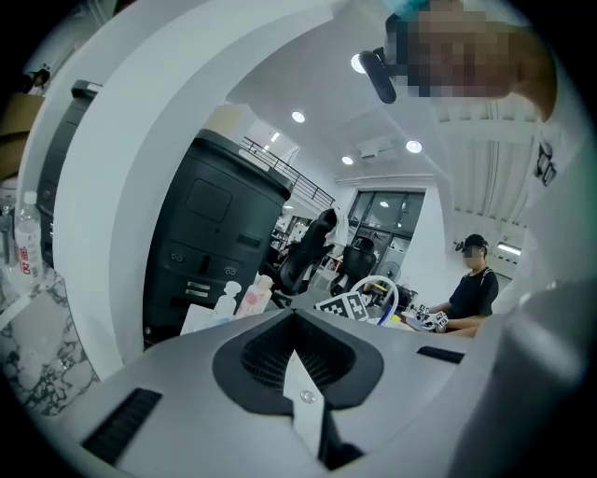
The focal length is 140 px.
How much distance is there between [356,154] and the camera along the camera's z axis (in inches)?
199.22

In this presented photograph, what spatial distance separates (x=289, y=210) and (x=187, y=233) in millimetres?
5832

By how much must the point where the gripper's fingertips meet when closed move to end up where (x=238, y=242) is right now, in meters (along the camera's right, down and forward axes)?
(-0.258, -0.041, 0.470)

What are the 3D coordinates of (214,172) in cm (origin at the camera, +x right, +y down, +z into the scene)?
(-30.6, -25.0, 45.2)

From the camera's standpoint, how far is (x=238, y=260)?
604 mm

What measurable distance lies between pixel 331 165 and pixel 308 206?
2474 millimetres

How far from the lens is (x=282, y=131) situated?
535.5 centimetres

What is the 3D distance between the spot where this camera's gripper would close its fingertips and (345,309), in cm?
17.9

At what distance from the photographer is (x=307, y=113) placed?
413.0 centimetres

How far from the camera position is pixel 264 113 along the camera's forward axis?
4611mm

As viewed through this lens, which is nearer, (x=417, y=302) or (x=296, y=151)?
(x=417, y=302)

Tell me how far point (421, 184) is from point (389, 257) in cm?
297.0

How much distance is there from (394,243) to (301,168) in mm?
4949

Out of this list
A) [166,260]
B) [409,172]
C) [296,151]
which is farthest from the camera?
[296,151]

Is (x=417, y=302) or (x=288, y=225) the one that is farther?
(x=288, y=225)

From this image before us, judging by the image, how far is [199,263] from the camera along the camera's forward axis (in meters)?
0.505

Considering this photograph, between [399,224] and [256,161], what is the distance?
572.8cm

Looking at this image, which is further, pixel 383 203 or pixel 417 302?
pixel 383 203

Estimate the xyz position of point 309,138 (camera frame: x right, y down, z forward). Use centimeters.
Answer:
(54.6, -434.0, 529.5)

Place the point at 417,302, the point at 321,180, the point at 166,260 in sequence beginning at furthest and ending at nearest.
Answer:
the point at 321,180 > the point at 417,302 > the point at 166,260

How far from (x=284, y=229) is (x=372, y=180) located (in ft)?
14.496

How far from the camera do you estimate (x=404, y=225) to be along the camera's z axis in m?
4.424

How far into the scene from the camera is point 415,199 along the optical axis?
431.7 centimetres

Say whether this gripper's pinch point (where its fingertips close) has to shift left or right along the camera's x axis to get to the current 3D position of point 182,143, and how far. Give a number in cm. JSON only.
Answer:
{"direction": "left", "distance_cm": 32.8}

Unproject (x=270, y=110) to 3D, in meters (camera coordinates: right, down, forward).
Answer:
(-1.059, -5.162, 4.427)

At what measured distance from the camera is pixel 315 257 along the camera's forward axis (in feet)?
3.970

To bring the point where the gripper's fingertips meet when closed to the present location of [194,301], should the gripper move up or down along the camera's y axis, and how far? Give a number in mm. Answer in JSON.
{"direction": "down", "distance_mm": 221}
